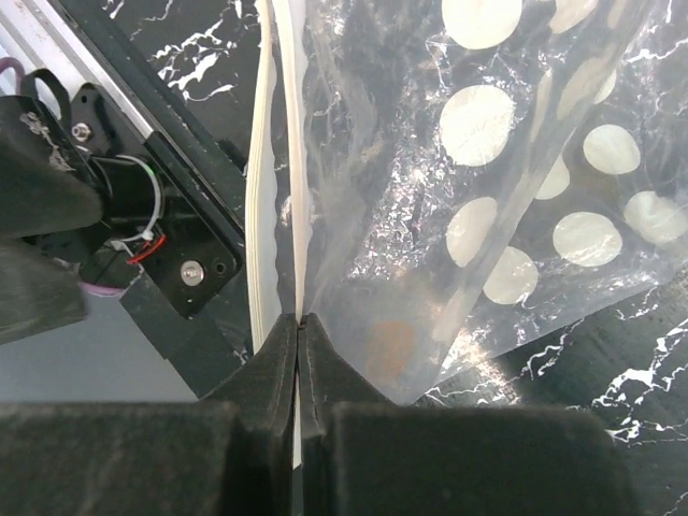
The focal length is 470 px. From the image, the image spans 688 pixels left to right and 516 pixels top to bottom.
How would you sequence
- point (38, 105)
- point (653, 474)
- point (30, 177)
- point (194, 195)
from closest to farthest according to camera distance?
point (30, 177)
point (38, 105)
point (653, 474)
point (194, 195)

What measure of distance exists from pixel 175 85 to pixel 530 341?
0.302 metres

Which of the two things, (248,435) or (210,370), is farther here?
(210,370)

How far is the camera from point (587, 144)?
0.268 metres

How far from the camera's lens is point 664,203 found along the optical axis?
262 mm

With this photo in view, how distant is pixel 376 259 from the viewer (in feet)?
0.996

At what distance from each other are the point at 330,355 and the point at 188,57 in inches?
11.98

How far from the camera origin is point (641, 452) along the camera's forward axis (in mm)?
282

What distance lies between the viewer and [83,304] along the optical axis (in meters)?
0.111

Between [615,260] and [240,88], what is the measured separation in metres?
0.260

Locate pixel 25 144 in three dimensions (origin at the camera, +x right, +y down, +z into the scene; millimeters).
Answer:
(-168, -60, 231)

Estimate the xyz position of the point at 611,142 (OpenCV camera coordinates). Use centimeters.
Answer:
(14.4, -6.3, 26.5)

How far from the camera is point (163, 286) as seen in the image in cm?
35.9

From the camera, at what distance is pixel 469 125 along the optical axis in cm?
28.6

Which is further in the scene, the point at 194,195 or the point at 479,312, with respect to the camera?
the point at 194,195

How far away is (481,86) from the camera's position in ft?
0.924

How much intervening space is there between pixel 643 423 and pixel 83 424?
12.72 inches

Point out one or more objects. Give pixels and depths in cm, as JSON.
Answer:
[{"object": "zip-top bag", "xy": [514, 161], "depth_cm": 28.0}]
